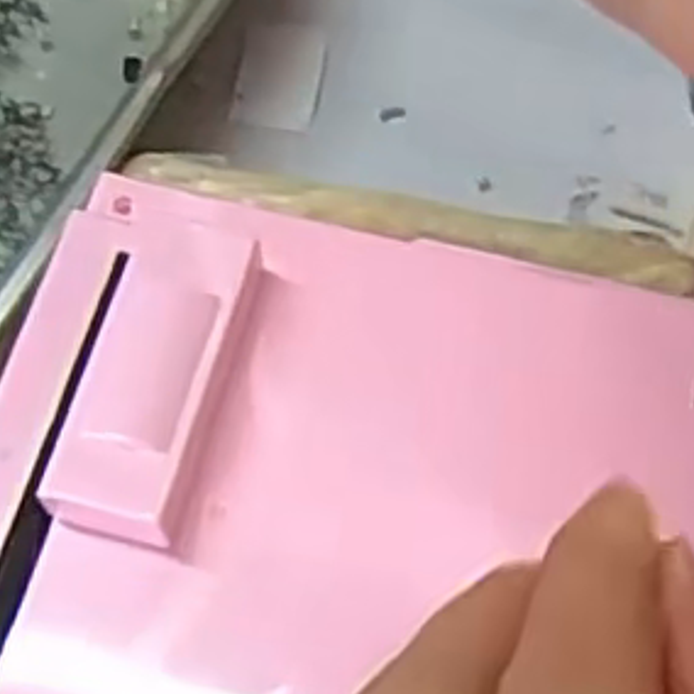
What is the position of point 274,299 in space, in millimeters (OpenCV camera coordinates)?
(-14, -9, 270)

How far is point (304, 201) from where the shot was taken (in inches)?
11.57

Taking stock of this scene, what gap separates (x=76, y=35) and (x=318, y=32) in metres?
0.06

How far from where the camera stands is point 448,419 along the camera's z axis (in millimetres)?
263

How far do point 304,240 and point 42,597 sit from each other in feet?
0.28

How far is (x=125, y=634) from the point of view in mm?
245

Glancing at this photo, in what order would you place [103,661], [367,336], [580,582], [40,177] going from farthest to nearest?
[40,177] > [367,336] > [103,661] > [580,582]

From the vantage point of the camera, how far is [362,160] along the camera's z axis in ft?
1.13

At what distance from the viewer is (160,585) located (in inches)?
9.73

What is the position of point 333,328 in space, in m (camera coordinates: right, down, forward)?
(-0.003, -0.003, 0.268)

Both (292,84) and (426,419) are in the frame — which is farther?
(292,84)

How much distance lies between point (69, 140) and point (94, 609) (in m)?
0.14

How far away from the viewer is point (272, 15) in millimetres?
360

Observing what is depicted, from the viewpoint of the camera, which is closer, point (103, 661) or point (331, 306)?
point (103, 661)

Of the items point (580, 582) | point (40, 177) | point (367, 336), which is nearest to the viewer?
point (580, 582)

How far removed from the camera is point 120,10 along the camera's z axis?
359mm

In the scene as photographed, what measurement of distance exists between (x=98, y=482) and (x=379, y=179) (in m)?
0.13

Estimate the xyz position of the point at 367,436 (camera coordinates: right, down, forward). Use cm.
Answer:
(0.4, 1.6, 26.1)

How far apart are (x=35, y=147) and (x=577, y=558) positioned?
207mm

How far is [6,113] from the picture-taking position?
34.7 centimetres

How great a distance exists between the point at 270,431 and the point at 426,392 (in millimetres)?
30

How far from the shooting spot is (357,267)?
27.6 centimetres
